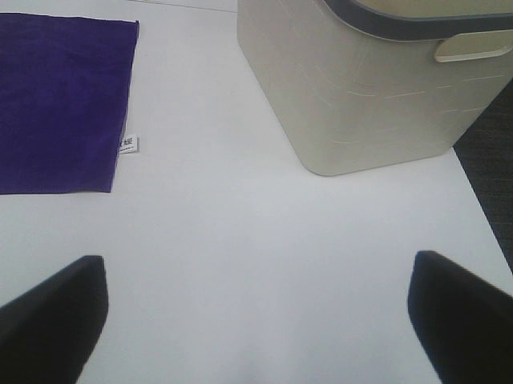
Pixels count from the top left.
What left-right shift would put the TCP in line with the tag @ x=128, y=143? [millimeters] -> Maybe 138 mm left.
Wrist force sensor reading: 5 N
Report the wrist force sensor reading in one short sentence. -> The wrist force sensor reads 5 N.
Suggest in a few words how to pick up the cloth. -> Pinch an edge and lift gently.
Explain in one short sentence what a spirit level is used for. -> A spirit level is used to check whether a surface is horizontal or vertical.
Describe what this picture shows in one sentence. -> A white tabletop holds a dark purple cloth with a small white tag at the left and a beige bin-like container at the upper right, with dark gripper fingers at the lower corners.
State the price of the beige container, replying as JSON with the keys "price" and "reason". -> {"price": null, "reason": "The price can't be told from the photo."}
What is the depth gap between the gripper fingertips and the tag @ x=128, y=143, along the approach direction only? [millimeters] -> Around 343 mm to go.
